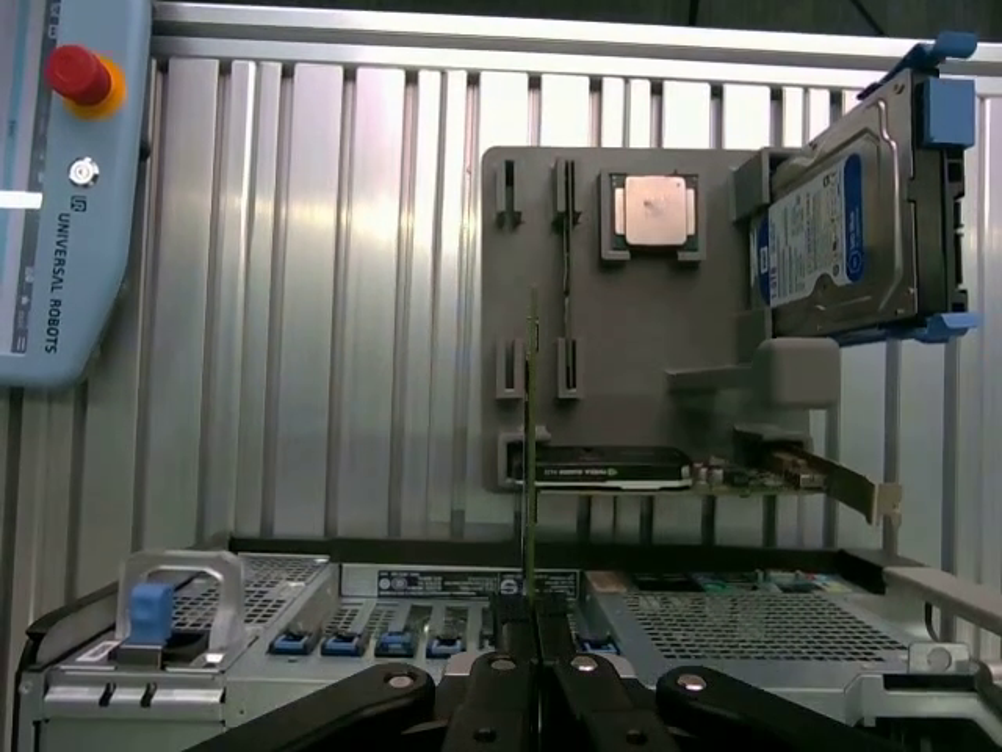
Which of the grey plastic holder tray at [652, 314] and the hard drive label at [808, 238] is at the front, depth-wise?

The hard drive label is nearer.

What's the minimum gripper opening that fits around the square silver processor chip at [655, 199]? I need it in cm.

Looks like 4.4 cm.

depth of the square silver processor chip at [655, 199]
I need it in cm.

About 37.6 cm.

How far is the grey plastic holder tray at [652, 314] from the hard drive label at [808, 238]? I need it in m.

0.100 m or so.

